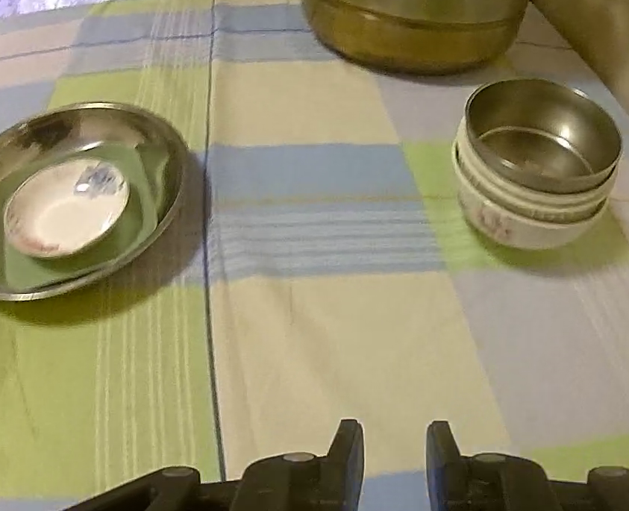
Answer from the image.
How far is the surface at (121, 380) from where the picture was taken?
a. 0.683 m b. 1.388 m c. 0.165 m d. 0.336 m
d
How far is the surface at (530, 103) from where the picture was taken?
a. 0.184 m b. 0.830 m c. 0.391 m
c
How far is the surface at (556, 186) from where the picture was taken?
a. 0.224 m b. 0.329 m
b
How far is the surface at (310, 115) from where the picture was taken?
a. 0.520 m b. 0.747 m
a
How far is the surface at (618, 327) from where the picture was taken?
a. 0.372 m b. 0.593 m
a
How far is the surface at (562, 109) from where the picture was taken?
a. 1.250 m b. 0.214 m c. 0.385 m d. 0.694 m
c
